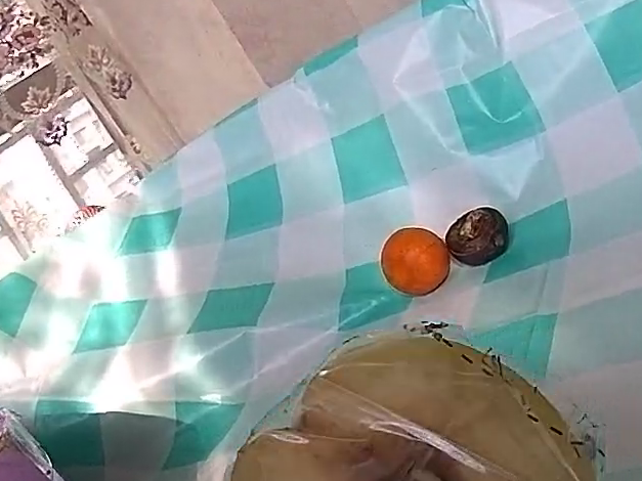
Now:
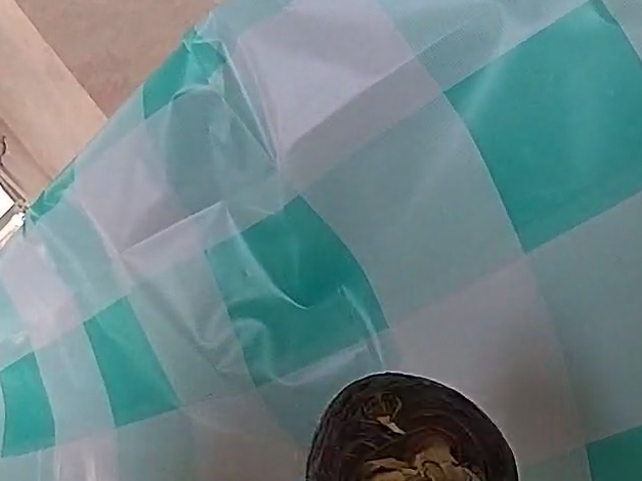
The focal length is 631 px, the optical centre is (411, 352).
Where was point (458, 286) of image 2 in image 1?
[586, 106]
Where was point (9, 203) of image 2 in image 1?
[110, 140]
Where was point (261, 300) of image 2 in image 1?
[477, 115]
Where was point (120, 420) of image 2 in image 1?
[350, 198]
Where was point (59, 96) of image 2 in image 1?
[205, 40]
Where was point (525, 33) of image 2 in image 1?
[622, 3]
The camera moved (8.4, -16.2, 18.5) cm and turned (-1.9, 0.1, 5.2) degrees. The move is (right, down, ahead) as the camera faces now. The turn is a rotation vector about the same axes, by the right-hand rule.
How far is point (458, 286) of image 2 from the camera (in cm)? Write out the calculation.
In image 1: (586, 106)
Lens distortion: too large to triangulate
Estimated depth ≈ 18.9 cm
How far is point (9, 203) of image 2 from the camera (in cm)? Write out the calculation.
In image 1: (110, 140)
Lens distortion: too large to triangulate
Estimated depth ≈ 112.0 cm
